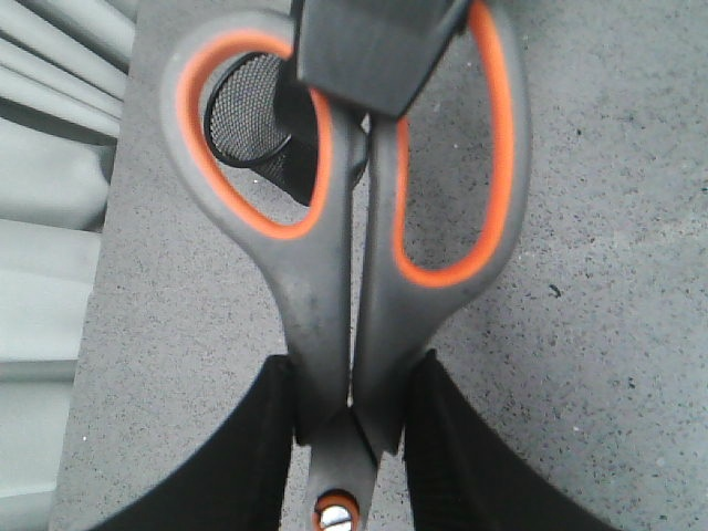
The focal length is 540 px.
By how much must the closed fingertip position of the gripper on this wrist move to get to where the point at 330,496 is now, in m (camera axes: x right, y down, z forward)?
(-0.005, 0.022, 0.003)

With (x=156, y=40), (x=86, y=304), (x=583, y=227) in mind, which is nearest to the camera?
(x=583, y=227)

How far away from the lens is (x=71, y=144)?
22.45 inches

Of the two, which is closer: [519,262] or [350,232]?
[350,232]

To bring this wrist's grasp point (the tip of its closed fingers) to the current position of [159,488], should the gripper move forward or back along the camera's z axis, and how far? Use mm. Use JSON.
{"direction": "back", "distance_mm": 48}

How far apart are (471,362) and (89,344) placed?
0.37 metres

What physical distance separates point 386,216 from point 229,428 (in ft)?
0.16

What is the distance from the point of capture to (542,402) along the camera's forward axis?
1.085 ft

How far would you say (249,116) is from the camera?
15.38 inches

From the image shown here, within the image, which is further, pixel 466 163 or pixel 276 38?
pixel 466 163

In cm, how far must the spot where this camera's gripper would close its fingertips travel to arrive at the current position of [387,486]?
27.5

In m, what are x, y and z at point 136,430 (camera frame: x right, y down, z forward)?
(-0.185, 0.159, 0.467)

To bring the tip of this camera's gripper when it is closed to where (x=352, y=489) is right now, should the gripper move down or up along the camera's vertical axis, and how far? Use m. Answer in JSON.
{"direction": "down", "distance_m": 0.022}

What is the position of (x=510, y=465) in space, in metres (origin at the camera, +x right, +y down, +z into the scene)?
(0.022, 0.031, 0.076)

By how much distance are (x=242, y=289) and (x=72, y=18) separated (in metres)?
0.35

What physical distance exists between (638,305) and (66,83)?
532 millimetres

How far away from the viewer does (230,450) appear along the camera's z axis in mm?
77

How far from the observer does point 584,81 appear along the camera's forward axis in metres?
0.38

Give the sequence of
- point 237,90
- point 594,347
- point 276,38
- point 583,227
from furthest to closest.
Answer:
point 237,90, point 583,227, point 594,347, point 276,38

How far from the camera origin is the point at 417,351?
111 millimetres

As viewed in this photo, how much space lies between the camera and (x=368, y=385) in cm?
11.2

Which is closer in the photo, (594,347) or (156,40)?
(594,347)

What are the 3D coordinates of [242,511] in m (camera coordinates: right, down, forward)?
(-0.013, 0.031, 0.063)

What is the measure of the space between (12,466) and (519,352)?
41.7 cm

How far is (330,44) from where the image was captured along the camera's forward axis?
0.317 feet

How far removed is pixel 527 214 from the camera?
36.7 cm
